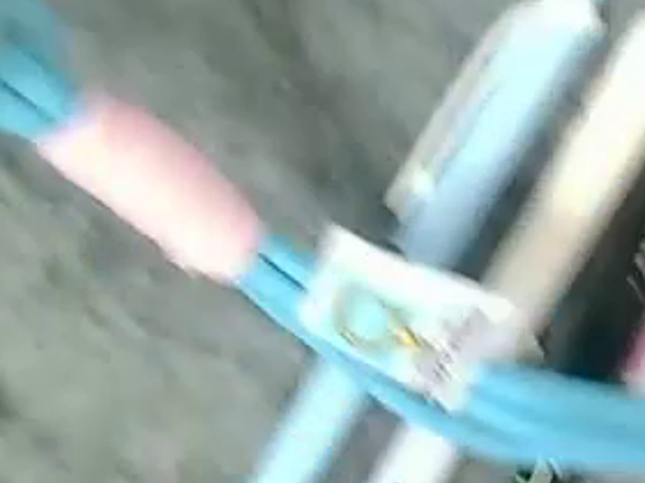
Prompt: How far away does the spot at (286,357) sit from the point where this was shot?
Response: 20.2 cm

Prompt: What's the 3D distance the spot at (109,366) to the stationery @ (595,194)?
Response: 9.7 cm

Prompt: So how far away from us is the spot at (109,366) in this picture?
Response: 20.6 cm

